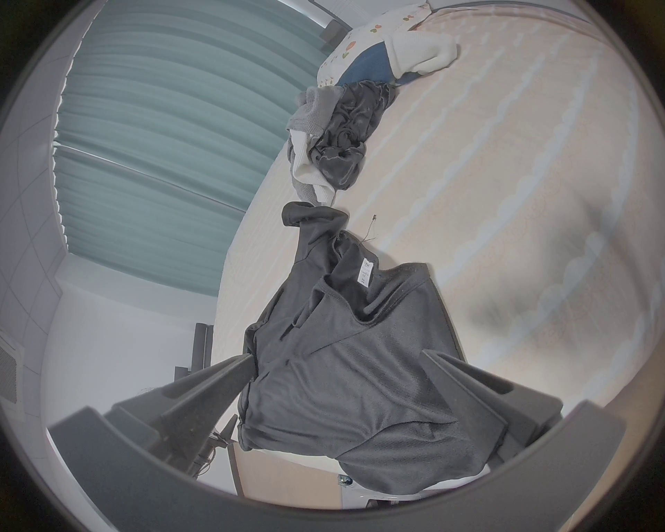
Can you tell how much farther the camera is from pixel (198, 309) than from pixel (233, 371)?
Pixel (198, 309) sits 215.5 cm further back.
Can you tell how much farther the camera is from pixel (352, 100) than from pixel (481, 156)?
Pixel (352, 100) sits 13.6 cm further back.
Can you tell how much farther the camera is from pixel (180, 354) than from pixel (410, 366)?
Pixel (180, 354) sits 173.8 cm further back.
